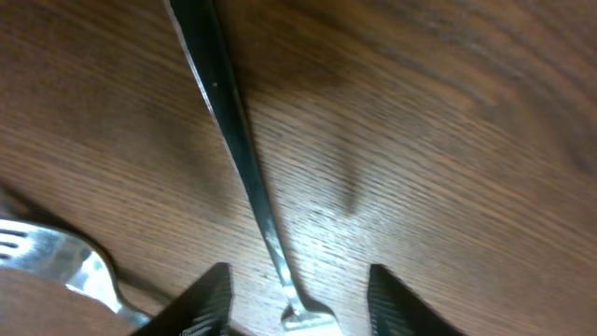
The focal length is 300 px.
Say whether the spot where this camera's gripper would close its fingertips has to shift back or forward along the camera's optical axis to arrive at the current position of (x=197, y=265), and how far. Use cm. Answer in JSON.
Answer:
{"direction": "forward", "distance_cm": 2.3}

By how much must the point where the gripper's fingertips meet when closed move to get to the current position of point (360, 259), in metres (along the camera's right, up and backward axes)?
(0.026, -0.002, -0.024)

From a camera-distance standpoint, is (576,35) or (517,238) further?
(517,238)

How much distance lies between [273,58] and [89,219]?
0.283 feet

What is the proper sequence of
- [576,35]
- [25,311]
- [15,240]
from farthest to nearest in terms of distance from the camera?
[25,311]
[15,240]
[576,35]

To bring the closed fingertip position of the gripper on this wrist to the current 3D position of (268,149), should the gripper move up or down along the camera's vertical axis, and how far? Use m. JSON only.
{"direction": "up", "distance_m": 0.040}

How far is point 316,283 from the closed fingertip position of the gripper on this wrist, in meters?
0.03

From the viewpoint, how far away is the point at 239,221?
10.9 cm

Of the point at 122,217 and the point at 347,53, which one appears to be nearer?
the point at 347,53

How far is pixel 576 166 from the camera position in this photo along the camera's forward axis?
0.10 meters

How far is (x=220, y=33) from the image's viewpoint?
81 mm

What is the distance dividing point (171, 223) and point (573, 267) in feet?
0.53

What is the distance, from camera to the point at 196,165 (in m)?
0.10

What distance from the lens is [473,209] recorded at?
0.360 feet

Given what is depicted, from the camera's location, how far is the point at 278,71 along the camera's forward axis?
0.09 metres

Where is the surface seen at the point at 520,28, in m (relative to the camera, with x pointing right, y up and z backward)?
(0.062, 0.038, -0.083)

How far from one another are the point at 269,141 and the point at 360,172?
0.03 metres

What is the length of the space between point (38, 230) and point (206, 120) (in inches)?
2.89

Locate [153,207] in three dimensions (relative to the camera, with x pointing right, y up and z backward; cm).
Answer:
(-5.0, -1.4, -10.5)

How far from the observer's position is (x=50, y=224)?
10.7cm

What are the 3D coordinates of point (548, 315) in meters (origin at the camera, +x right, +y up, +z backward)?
(0.116, -0.068, -0.138)

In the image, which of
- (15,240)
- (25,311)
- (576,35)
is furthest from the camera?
(25,311)

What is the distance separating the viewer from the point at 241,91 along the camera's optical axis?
0.289 ft

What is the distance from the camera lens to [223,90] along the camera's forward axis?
0.286 ft

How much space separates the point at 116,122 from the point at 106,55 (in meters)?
0.02

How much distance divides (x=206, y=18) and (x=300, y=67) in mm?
28
